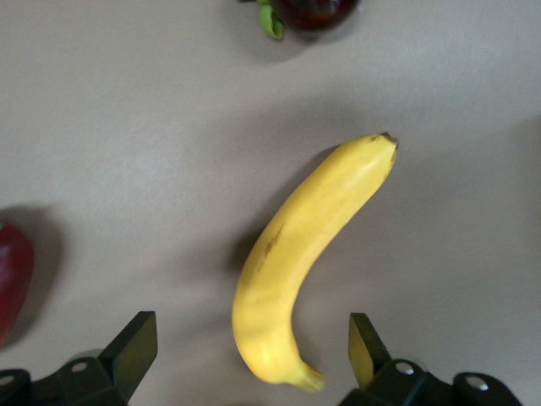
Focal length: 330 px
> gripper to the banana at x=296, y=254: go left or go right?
Right.
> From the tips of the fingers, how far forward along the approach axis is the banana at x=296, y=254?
3.8 centimeters.
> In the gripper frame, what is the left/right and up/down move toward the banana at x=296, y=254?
2.4 centimeters to the right, then 3.0 centimeters up.
